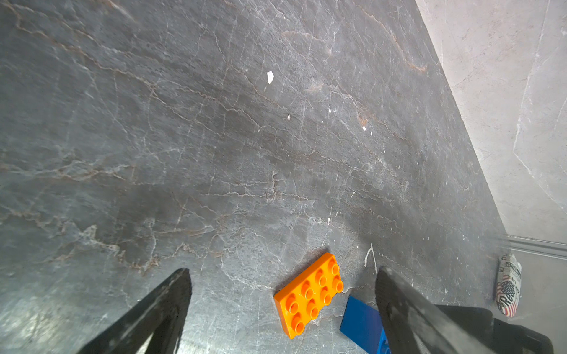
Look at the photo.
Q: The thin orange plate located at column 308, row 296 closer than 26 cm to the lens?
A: Yes
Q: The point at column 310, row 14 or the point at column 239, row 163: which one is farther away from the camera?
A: That's the point at column 310, row 14.
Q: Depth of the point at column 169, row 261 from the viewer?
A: 11.7 cm from the camera.
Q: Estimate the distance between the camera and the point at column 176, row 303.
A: It's roughly 8.4 cm from the lens.
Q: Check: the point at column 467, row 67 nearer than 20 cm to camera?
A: No
